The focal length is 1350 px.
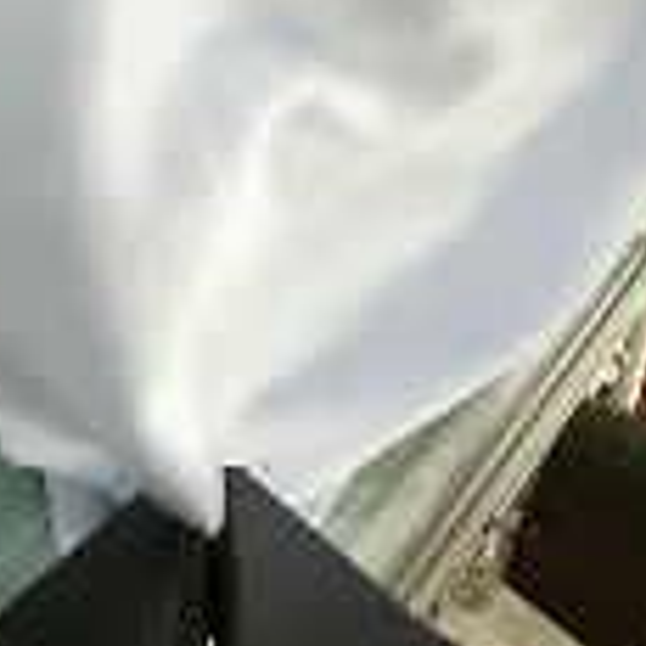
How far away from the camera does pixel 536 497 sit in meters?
0.562

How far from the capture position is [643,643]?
526mm

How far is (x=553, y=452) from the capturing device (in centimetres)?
56.6

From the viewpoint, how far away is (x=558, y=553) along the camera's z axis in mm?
550

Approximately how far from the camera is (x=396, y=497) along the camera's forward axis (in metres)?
0.429
